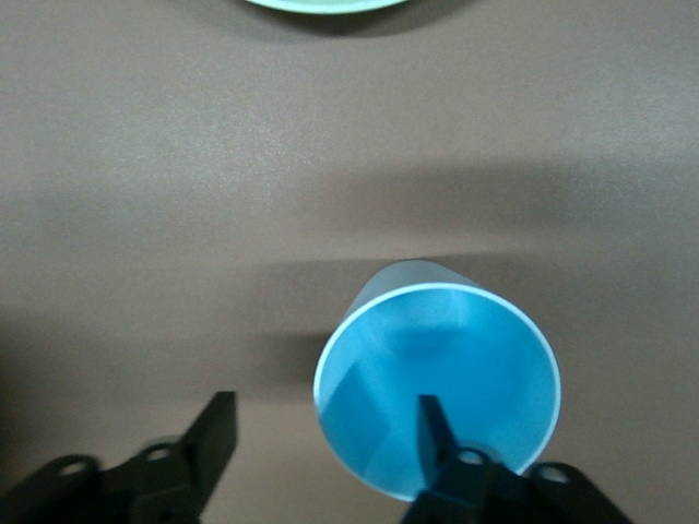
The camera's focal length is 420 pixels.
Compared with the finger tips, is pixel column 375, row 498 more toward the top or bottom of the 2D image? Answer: bottom
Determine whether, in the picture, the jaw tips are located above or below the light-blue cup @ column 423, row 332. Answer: below
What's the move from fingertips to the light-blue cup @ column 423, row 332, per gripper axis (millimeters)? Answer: right: 46 millimetres / up: 25 millimetres / forward: 51 millimetres
